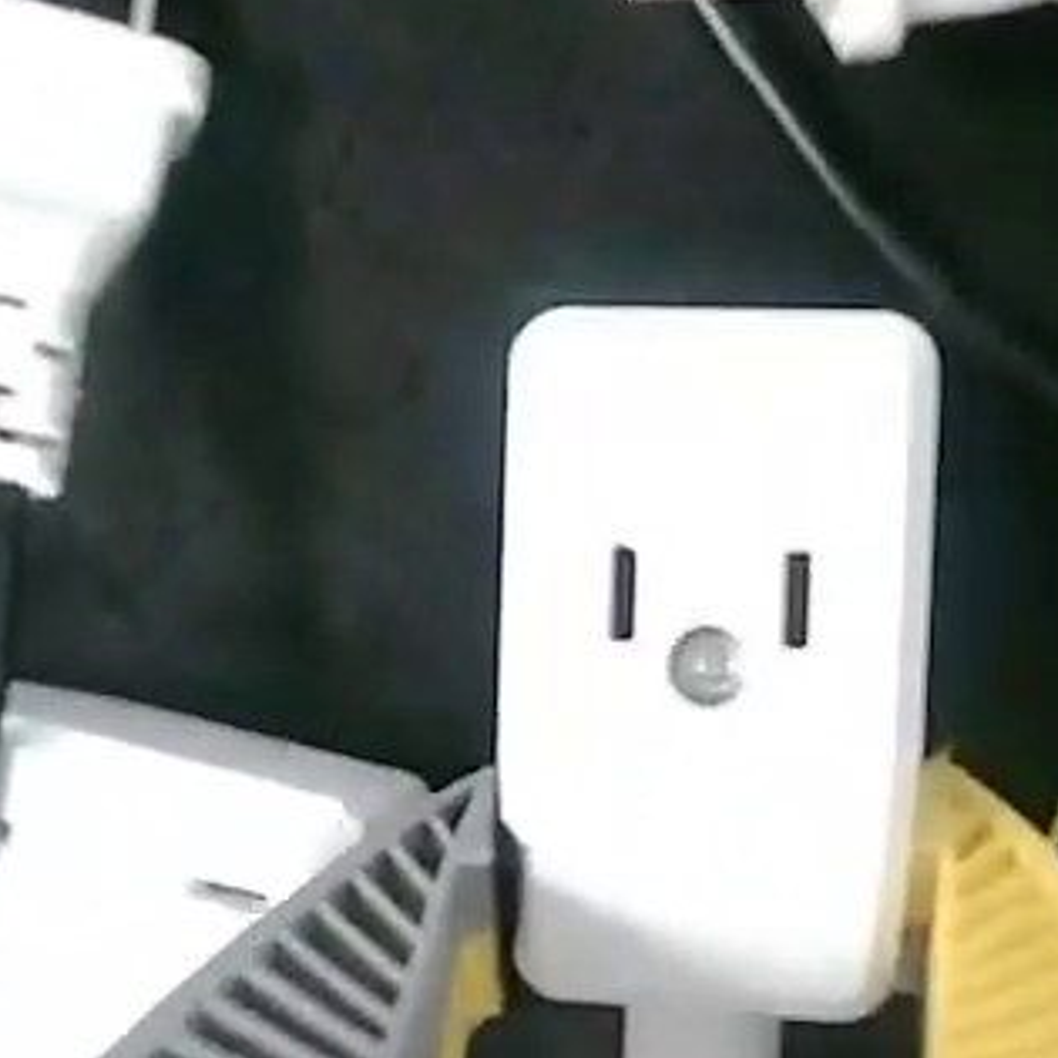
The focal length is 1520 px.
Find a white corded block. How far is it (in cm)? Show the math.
Location: (720, 468)
Edge pixels: (500, 698), (923, 715)
Apparent span = √((923 - 500)² + (715 - 698)²) = 423 px
Real span ≈ 3.0 cm
Depth = focal length × real span / apparent span = 1520 × 3.0 / 423 = 10.8 cm
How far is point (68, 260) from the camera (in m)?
0.119
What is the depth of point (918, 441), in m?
0.106
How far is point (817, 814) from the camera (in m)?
0.107
